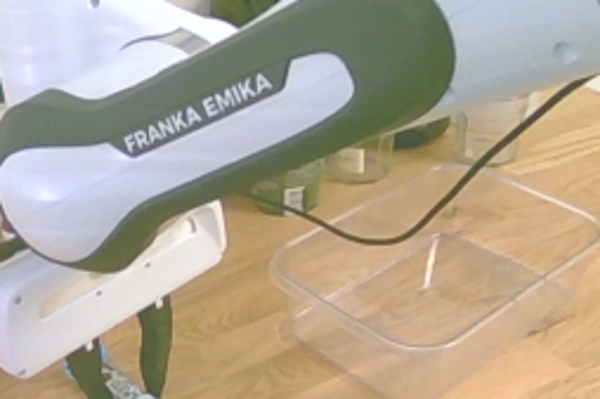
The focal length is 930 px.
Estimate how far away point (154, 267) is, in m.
0.672
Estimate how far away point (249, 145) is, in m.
0.390
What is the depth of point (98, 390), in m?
0.694
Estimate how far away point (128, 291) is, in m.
0.663
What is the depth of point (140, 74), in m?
0.475
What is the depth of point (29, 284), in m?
0.601
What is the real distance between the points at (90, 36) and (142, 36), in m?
0.033
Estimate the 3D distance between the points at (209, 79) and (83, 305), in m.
0.285
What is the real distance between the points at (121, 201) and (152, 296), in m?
0.249
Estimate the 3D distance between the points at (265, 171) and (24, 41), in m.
0.208
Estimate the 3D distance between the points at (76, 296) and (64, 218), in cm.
18.8
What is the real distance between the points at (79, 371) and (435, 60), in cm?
41.3
